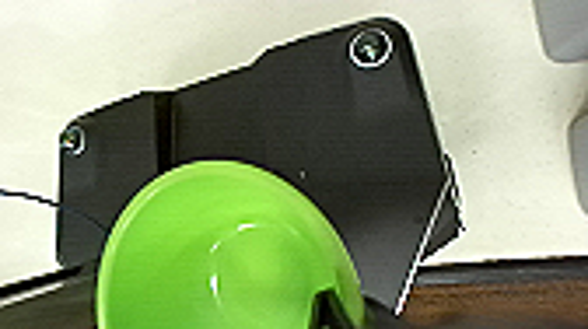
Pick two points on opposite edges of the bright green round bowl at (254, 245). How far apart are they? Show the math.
Actual size: about 10.5 cm
Edge pixels: (106, 245), (341, 245)
Size in the image = 341 - 106 = 235 px
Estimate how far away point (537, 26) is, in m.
0.625
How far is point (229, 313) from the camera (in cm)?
16.2
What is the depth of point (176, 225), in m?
0.155
